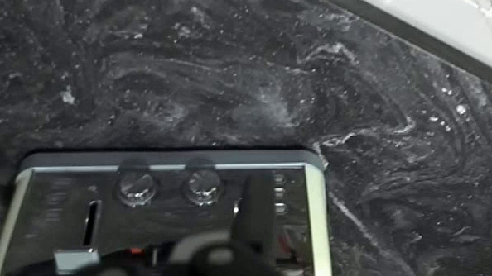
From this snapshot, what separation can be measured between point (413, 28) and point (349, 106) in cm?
9.1

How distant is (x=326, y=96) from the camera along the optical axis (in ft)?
1.778

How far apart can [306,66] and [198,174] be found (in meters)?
0.133

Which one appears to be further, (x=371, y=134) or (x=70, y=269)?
(x=371, y=134)

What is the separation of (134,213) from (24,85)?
0.457 ft

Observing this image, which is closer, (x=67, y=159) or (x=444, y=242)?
(x=67, y=159)

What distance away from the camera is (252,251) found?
124 millimetres

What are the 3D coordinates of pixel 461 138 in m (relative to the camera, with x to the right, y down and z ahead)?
(0.213, 0.000, 0.579)

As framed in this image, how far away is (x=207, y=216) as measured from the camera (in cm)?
52.5

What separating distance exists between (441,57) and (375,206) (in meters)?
0.198

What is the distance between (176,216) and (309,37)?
187 mm

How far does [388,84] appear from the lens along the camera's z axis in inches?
21.04

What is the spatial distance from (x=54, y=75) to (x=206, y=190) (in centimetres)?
15.6

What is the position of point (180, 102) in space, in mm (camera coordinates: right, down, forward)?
(-56, -32, 541)

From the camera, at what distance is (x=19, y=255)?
49.3 cm

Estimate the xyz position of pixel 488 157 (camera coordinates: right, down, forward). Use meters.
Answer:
(0.248, 0.020, 0.598)

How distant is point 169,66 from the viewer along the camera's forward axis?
515mm

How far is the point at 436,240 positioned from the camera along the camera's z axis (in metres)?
0.693

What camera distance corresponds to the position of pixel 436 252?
0.709 m

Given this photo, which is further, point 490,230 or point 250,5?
point 490,230

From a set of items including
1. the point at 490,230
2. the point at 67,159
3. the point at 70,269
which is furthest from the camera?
the point at 490,230

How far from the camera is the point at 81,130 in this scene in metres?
0.561

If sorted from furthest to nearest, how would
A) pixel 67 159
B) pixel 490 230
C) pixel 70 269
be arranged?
pixel 490 230 → pixel 67 159 → pixel 70 269
